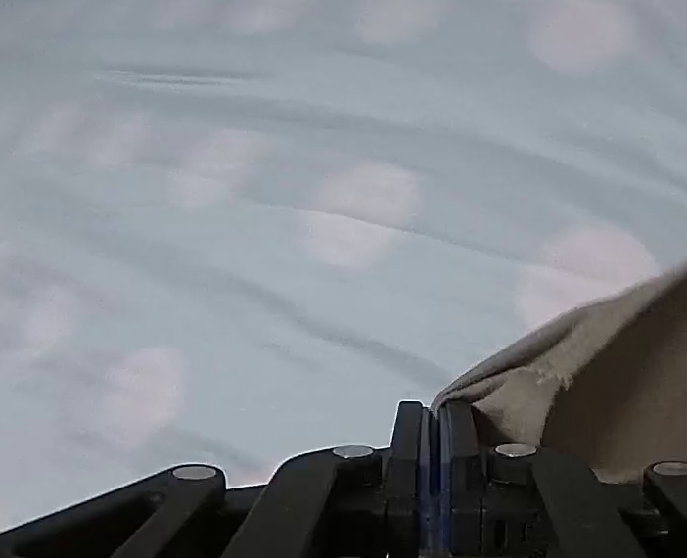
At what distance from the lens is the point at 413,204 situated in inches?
16.02

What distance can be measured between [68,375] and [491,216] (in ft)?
1.051

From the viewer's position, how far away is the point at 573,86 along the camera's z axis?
0.389 metres

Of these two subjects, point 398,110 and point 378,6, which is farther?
point 378,6

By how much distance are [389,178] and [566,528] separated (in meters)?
0.358

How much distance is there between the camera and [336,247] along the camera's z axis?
1.382 feet

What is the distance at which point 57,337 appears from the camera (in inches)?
20.97

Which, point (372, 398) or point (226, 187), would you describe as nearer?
point (372, 398)

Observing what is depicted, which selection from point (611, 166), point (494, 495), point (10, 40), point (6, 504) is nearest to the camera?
point (494, 495)

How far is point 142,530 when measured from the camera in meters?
0.084

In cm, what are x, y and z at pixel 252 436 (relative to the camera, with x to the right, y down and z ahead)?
(-4.9, 8.3, 38.5)

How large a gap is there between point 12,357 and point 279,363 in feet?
0.929

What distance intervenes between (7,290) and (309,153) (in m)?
0.325

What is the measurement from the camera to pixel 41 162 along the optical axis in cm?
70.1

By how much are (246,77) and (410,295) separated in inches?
11.00

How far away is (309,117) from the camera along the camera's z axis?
49.7 centimetres

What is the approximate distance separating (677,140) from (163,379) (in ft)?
1.069

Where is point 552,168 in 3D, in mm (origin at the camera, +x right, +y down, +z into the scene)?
(108, -57, 367)

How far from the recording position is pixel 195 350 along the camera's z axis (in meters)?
0.441

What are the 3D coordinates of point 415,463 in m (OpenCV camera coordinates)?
(0.011, 0.030, 0.116)

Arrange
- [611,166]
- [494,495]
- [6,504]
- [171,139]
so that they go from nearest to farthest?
[494,495] → [611,166] → [6,504] → [171,139]

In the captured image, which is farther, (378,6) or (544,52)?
(378,6)

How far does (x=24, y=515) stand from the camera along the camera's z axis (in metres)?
0.457
